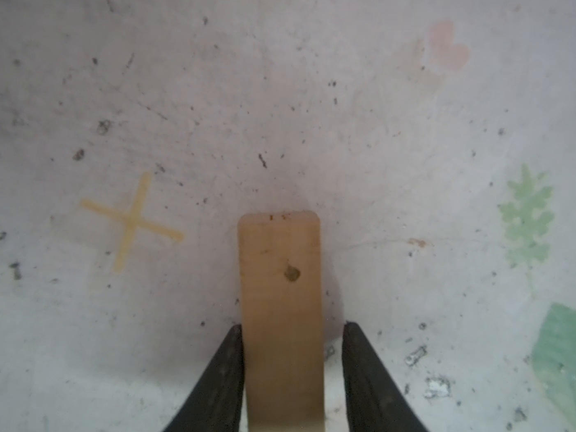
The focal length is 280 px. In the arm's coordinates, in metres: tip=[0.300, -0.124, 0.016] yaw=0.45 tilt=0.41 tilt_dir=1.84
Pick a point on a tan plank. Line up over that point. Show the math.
Tan plank: at (277, 238)
Going straight down, the gripper lands at: (293, 344)
Error right in the image ≈ -0.005 m
Error up in the image ≈ 0.037 m
Image right, in the arm's axes = (cos(yaw), sin(yaw)) = (cos(0.45), sin(0.45)) = (0.900, 0.435)
Image up, in the arm's axes = (-sin(yaw), cos(yaw)) = (-0.435, 0.900)
Move = error right × image right + error up × image up = -0.005 × (0.900, 0.435) + 0.037 × (-0.435, 0.900) = (-0.021, 0.031) m
Goal = tip + move = (0.300, -0.124) + (-0.021, 0.031) = (0.279, -0.093) m
Distance to move = √((-0.021)² + 0.031²) = 0.037 m
Lined up before the move (within 0.02 m)? 0.037 ≥ 0.02, so no
